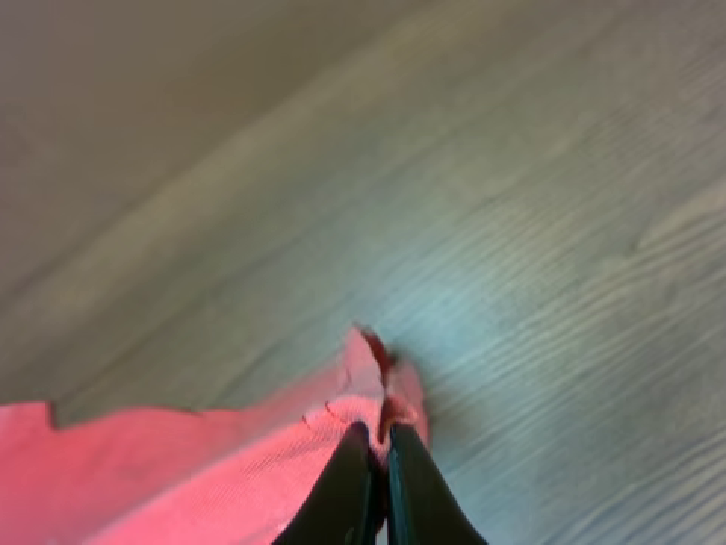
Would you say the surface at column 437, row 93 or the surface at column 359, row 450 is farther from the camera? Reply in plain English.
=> The surface at column 437, row 93 is further away.
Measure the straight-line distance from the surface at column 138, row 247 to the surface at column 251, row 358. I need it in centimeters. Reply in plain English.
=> 20.9 cm or so.
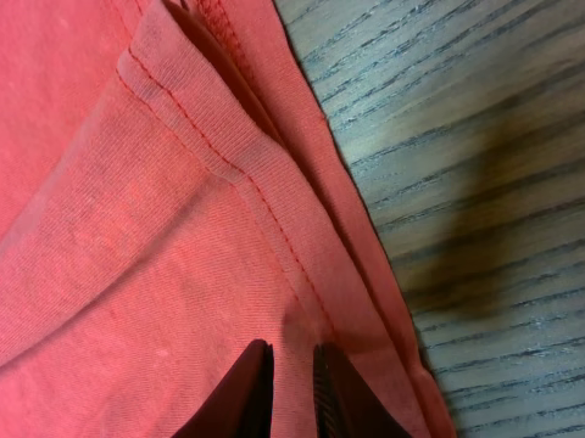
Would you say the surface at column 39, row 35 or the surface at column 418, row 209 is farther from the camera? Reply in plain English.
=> The surface at column 39, row 35 is further away.
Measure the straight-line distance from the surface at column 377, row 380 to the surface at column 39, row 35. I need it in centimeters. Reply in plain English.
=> 13.9 cm or so.
